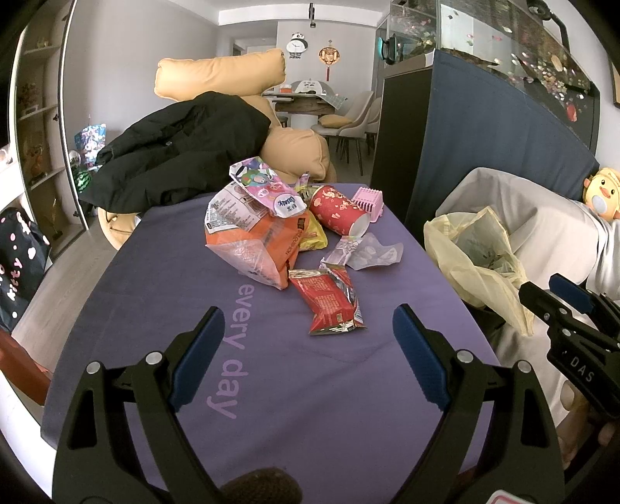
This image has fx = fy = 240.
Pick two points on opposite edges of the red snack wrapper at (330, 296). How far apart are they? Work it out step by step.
Physical size ≈ 5.1 cm
Edges: (307, 304), (353, 290)
Apparent size = √((353 − 307)² + (304 − 290)²) = 48 px
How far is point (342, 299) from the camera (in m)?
0.235
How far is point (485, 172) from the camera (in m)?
0.439
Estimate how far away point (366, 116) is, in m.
2.030
